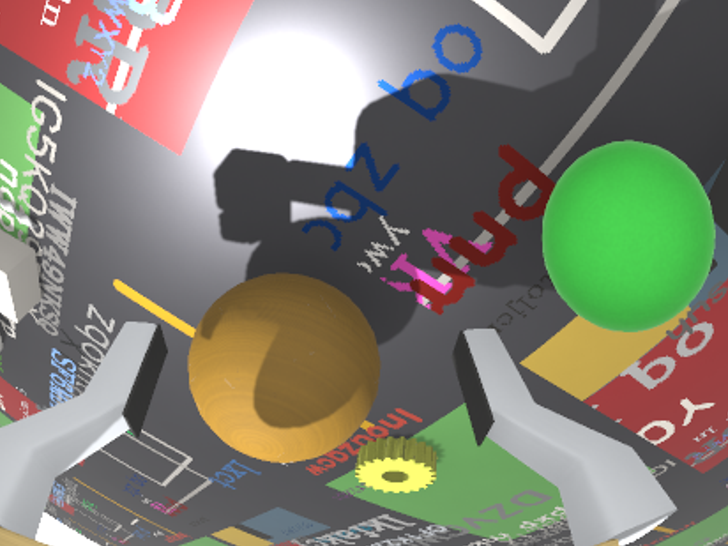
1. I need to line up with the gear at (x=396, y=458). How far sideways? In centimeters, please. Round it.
3 centimeters right to line up with the gear at (x=396, y=458).
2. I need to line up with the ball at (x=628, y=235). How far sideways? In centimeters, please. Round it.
5 centimeters right to line up with the ball at (x=628, y=235).
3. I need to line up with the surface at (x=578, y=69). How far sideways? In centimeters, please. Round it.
6 centimeters right to line up with the surface at (x=578, y=69).
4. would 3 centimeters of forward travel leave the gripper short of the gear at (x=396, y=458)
No
